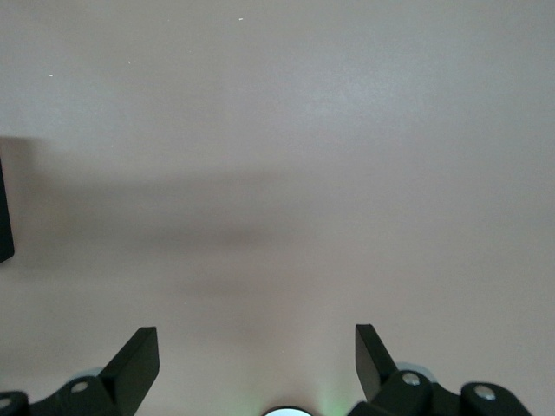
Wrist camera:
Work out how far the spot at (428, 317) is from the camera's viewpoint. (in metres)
~0.635 metres

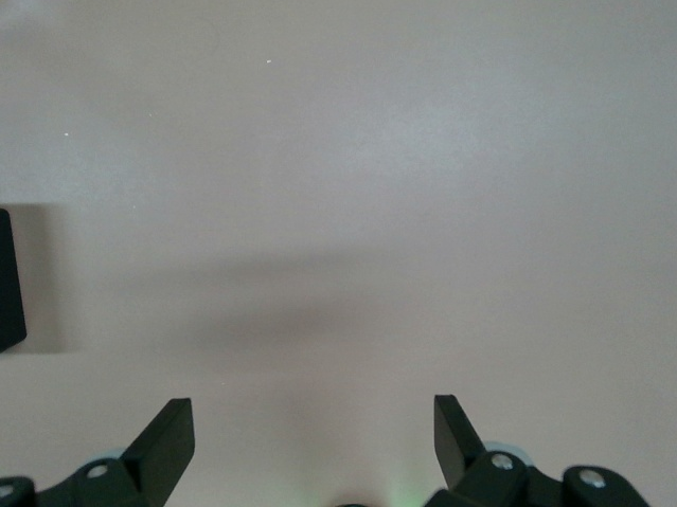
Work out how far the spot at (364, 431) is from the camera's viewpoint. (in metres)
~0.687 metres

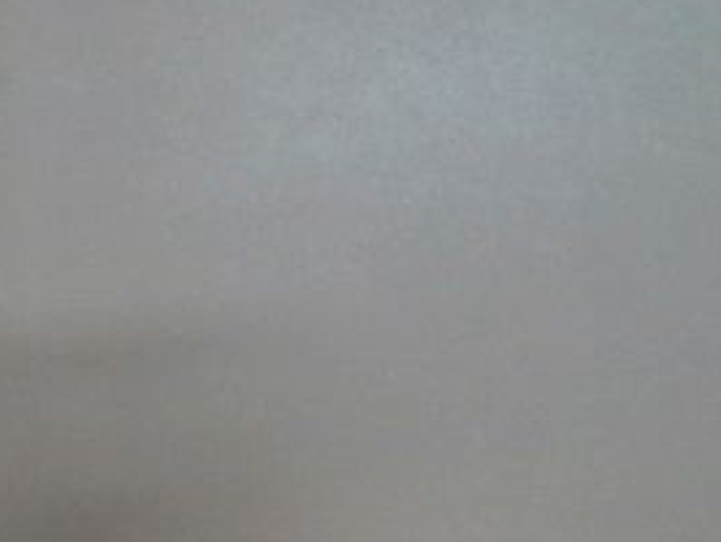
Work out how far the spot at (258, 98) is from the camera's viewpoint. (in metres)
~0.581 metres

